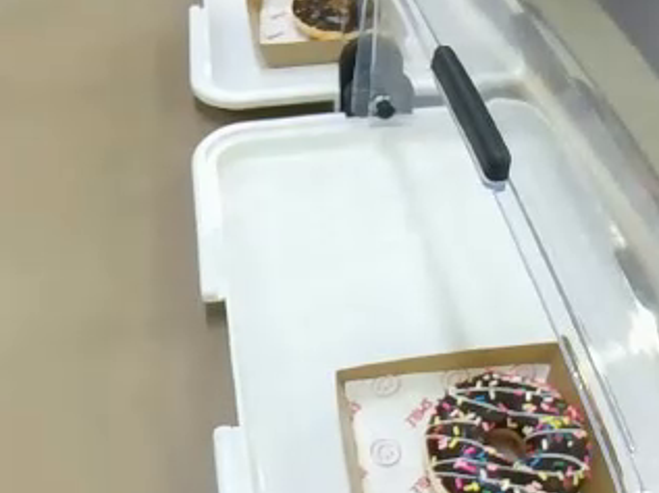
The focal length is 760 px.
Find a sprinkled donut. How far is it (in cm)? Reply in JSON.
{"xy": [506, 442], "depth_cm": 40.3}
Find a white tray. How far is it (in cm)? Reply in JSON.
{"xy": [339, 223], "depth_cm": 54.9}
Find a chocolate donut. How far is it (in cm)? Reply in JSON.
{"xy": [325, 5], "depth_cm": 71.0}
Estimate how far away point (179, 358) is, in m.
0.49
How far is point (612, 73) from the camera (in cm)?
221.5
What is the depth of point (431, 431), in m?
0.41
